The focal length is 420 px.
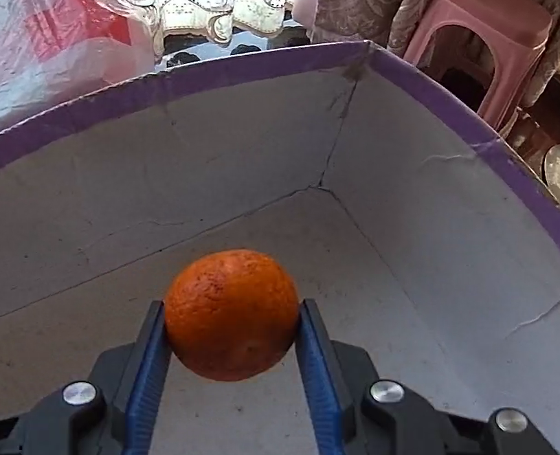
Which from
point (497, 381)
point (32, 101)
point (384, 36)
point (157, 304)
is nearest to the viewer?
point (157, 304)

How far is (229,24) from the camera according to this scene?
3.384 ft

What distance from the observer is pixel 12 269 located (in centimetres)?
18.5

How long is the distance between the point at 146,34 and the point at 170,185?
0.09m

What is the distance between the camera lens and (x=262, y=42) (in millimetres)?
1121

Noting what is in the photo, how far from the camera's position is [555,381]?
171 mm

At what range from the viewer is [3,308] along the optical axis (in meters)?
0.20

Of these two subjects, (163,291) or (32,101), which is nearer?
(32,101)

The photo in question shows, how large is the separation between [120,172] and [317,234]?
0.428 feet

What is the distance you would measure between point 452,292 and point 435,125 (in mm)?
92

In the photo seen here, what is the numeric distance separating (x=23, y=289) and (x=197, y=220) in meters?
0.11

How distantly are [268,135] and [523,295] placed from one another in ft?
0.51

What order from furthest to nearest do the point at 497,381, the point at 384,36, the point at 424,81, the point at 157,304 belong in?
the point at 384,36
the point at 497,381
the point at 424,81
the point at 157,304

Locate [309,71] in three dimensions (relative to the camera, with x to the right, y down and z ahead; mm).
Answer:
(15, -73, 190)

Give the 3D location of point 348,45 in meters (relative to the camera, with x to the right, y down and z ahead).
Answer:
(0.034, -0.085, 0.185)

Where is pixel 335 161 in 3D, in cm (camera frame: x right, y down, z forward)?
(3.5, -4.1, 26.2)

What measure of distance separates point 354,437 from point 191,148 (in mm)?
158

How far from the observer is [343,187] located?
0.886 ft

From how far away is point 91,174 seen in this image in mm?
175

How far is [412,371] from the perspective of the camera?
0.23 metres

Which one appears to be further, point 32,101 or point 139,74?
point 139,74

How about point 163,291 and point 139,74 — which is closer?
point 139,74

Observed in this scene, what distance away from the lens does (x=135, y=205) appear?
0.680ft
